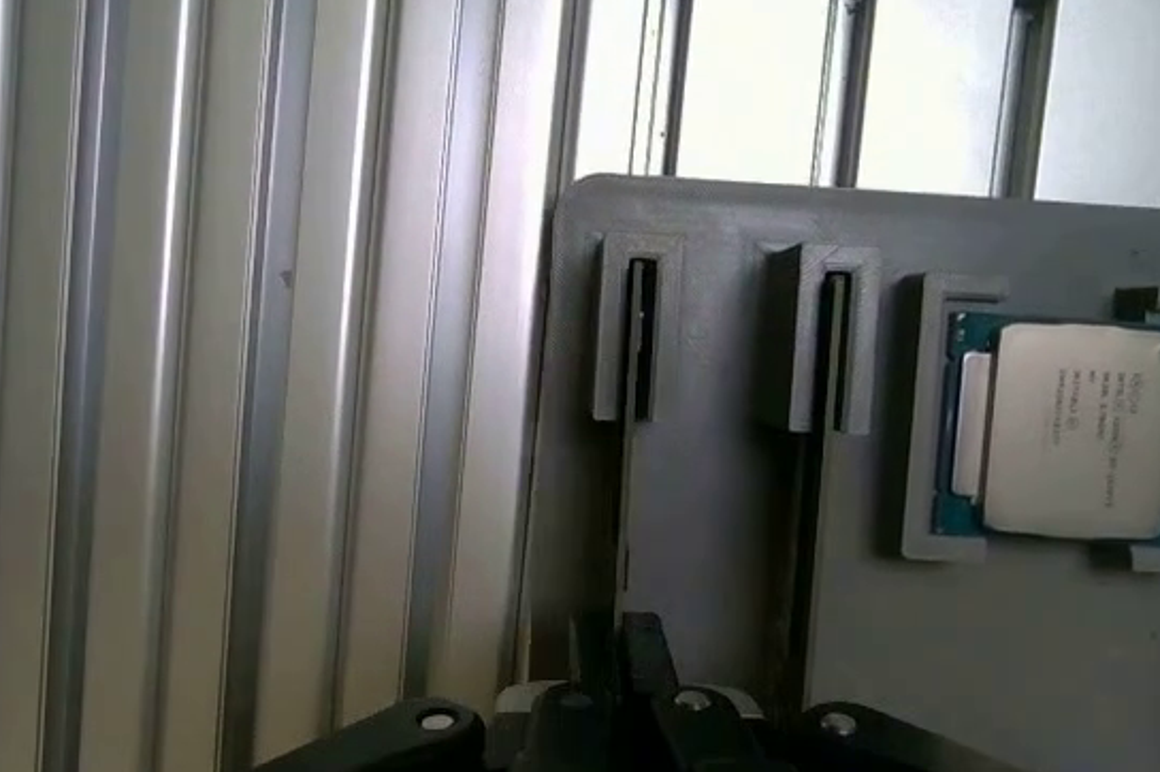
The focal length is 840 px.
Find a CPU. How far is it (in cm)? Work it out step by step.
Position in the image: (1071, 429)
Endpoints: (1067, 539), (1079, 322)
Size in pixels = sqrt((1079 - 1067)^2 + (539 - 322)^2) = 217 px
Actual size: about 4.3 cm
Depth = focal length * actual size / size in pixels = 840 * 4.3 / 217 = 16.6 cm
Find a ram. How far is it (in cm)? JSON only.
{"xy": [636, 346], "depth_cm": 15.9}
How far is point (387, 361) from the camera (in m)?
0.183
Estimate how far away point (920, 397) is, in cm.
16.9
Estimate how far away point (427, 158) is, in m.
0.181
